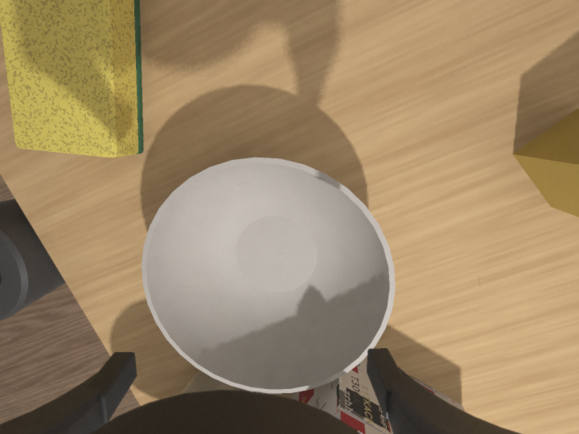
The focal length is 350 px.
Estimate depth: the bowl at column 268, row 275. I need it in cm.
25.5 centimeters
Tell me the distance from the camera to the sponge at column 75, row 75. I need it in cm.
20.2 centimeters
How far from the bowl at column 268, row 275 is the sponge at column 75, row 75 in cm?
17.5 centimeters
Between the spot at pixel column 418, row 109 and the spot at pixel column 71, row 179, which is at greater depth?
the spot at pixel column 71, row 179
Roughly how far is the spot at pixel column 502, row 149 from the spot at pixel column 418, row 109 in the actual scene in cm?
5.9 centimeters
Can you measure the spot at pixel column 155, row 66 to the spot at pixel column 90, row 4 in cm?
4.7 centimeters
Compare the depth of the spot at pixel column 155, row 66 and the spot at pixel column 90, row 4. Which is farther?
the spot at pixel column 155, row 66
